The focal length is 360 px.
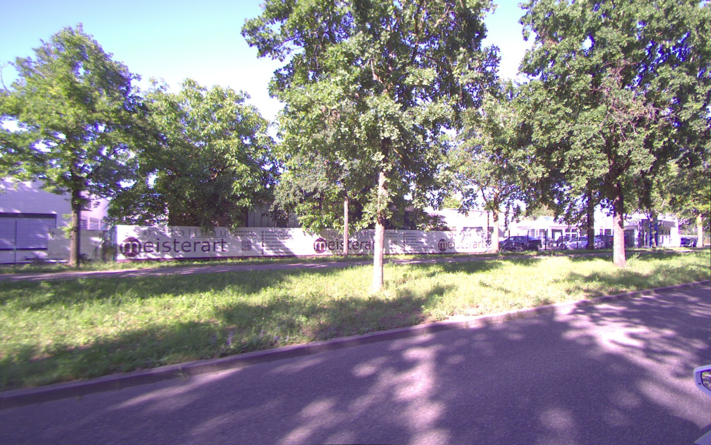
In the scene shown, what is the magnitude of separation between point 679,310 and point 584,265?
7117 millimetres

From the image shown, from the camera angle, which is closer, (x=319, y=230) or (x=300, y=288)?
(x=300, y=288)

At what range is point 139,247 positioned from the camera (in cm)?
1793

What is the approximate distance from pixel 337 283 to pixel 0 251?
20795mm

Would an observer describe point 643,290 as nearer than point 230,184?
Yes

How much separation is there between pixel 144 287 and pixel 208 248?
1111 cm

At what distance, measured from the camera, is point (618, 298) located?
8532 millimetres

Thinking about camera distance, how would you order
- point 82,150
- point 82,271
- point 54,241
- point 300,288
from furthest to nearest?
point 54,241, point 82,150, point 82,271, point 300,288

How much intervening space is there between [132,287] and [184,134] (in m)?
13.9

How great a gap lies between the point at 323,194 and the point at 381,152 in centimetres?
1418

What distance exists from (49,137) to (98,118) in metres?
1.97

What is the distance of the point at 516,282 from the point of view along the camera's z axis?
32.0ft

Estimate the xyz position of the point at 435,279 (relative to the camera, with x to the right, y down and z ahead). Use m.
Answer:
(2.18, 1.45, 10.27)

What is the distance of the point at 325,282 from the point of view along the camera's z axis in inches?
368

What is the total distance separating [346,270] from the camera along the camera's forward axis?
11.8 metres

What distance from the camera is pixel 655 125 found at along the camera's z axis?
1379cm

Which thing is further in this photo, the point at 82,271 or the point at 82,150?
the point at 82,150

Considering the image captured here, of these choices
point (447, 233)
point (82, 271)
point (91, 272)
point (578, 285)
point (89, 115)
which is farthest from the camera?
point (447, 233)

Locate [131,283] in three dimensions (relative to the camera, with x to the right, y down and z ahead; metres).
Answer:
(-5.72, 1.40, 9.19)

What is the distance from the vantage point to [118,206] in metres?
18.5

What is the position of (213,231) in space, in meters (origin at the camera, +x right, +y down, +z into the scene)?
(-7.71, 0.34, 19.48)

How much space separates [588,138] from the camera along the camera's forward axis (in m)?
12.4

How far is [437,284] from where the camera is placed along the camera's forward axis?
8646mm
